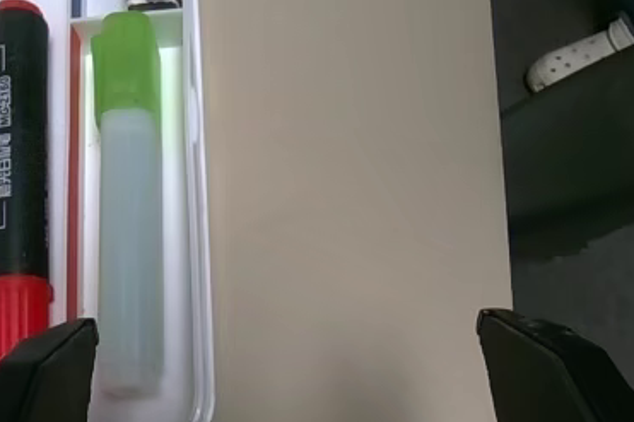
the lime-green highlighter at x=125, y=46 physical width = 18 mm.
the lime-green highlighter at x=125, y=46 real-world length = 115 mm.
